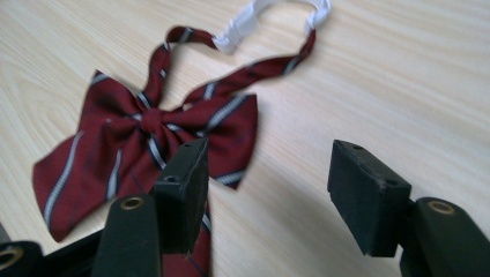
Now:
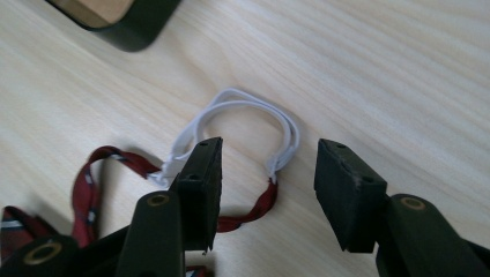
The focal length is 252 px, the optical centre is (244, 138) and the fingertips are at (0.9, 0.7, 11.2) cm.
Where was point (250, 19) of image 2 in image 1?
out of view
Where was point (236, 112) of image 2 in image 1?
[280, 5]
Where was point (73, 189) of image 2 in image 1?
[152, 52]
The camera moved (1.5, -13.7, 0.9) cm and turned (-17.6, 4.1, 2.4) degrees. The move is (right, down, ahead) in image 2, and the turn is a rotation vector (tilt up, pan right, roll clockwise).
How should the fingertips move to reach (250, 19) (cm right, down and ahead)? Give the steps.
In image 1: out of view, so can't triangulate
Depth ≈ 14.4 cm
Right of the camera = (x − centre x) × depth / focal length = (250 − 244) × 14.4 / 252 = 0.3 cm
Down from the camera = (y − centre y) × depth / focal length = (19 − 138) × 14.4 / 252 = -6.8 cm
From the fingertips = (right, down, depth) − fingertips = (0.3, -6.8, 14.4) − (0.9, 0.7, 11.2) = (-0.6, -7.5, 3.2) cm
Would closing now pinch that exact spot? no
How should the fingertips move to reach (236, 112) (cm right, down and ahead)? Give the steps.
In image 1: (280, 5)
Lens distortion: small
With the camera's turn undone = (280, 5) rotated by (17.6, -4.1, -2.4) degrees = (260, -117)
Parallax in y = -117 − 112 = -229 px
Pixels from centre = -117 − 138 = -255 px
Depth = (focal length × move down − pixels from centre × move ahead) / parallax = (252 × (-13.7) − (-255) × 0.9) / (-229) = (-3452.4 − (-229.5)) / (-229) = -3222.9 / (-229) = 14.1 cm
Right of the camera = (x − centre x) × depth / focal length = (236 − 244) × 14.1 / 252 = -0.4 cm
Down from the camera = (y − centre y) × depth / focal length = (112 − 138) × 14.1 / 252 = -1.5 cm
From the fingertips = (right, down, depth) − fingertips = (-0.4, -1.5, 14.1) − (0.9, 0.7, 11.2) = (-1.3, -2.2, 2.9) cm
Would closing now pinch that exact spot? no
